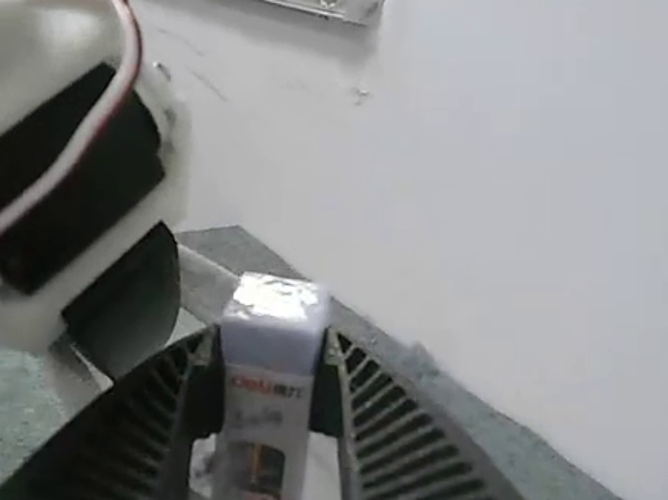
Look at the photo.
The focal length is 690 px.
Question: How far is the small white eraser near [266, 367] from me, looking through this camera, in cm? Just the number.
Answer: 12.5

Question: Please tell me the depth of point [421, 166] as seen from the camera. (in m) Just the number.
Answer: 0.534

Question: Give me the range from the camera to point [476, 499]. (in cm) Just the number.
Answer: 8.8

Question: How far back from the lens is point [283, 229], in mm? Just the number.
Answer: 646

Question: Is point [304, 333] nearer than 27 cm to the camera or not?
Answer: Yep

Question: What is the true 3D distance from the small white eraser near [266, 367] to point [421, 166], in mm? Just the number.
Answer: 426

